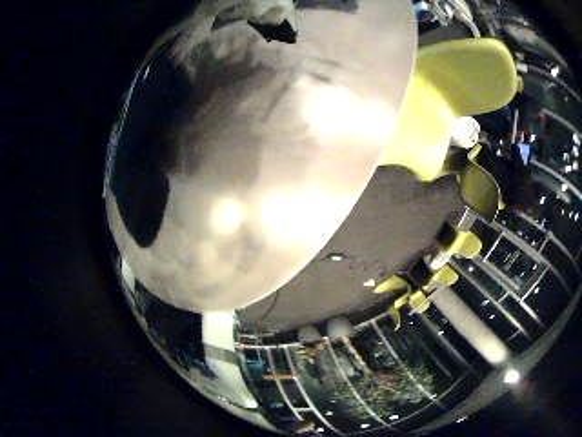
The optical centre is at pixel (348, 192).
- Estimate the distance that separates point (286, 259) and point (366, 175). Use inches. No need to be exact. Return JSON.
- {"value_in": 5}
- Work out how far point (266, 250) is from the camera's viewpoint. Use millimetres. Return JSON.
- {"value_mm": 128}
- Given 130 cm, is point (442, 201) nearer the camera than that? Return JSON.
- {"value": false}
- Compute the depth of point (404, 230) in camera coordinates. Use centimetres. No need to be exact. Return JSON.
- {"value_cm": 163}
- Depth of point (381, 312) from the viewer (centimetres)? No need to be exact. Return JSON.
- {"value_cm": 249}
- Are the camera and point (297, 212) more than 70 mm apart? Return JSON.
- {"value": true}
